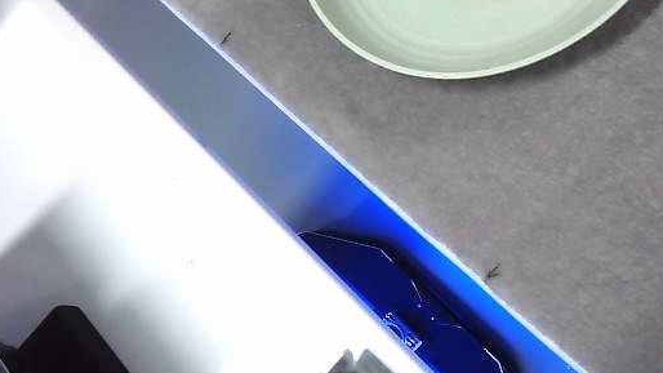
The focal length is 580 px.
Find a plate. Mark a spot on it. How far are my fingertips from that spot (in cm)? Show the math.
Where the fingertips would meet: pixel (356, 368), depth ≈ 13.4 cm
Plate: pixel (422, 18), depth ≈ 32.4 cm
Forward = object depth − fingertip depth = 32.4 − 13.4 = 19.0 cm
Right of the fingertips ≈ 3.6 cm
Down from the fingertips ≈ -15.8 cm
Total distance = √(forward² + right² + down²) = √(19.0² + 3.6² + (-15.8)²) = 25.0 cm
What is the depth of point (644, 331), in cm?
27.3
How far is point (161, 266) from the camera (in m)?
0.361
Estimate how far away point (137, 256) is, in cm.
36.8
